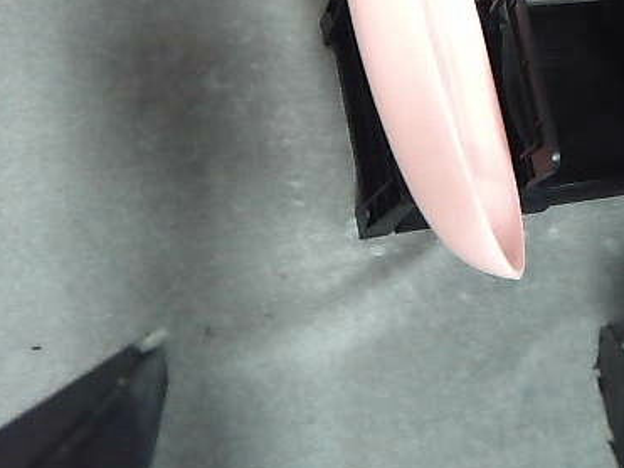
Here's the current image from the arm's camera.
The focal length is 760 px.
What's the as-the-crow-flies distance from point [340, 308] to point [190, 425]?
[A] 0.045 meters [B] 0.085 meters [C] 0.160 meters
[B] 0.085 meters
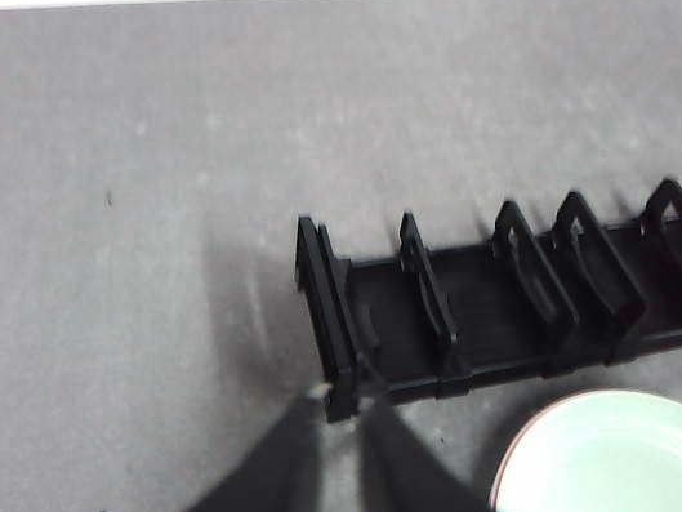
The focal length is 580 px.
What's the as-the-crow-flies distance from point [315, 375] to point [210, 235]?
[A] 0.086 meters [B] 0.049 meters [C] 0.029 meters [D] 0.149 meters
[D] 0.149 meters
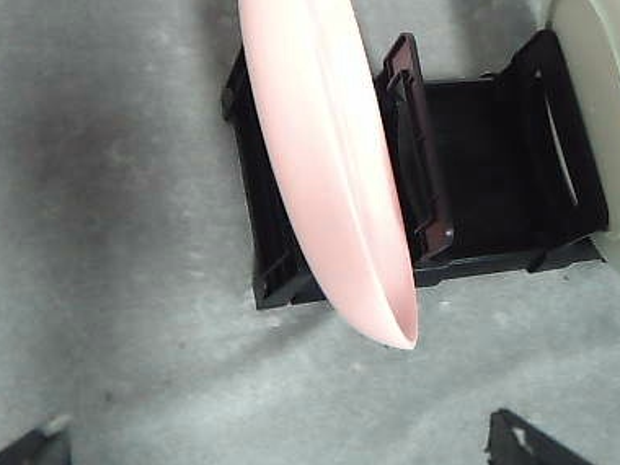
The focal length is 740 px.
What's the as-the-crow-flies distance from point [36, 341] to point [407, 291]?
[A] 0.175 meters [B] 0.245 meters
[A] 0.175 meters
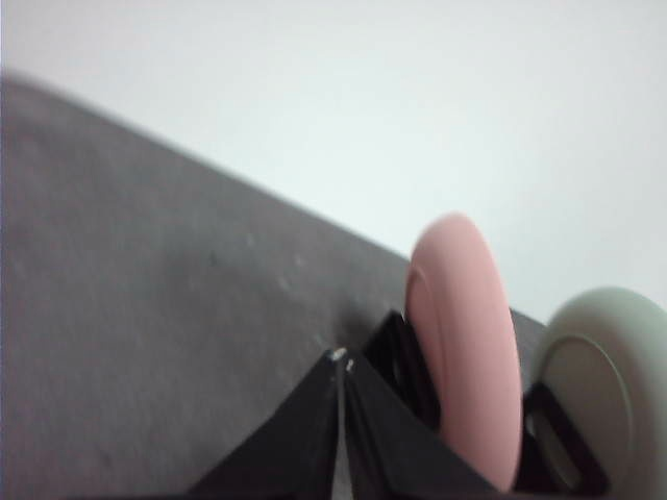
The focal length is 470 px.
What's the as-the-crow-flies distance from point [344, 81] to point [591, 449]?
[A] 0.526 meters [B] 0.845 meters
[A] 0.526 meters
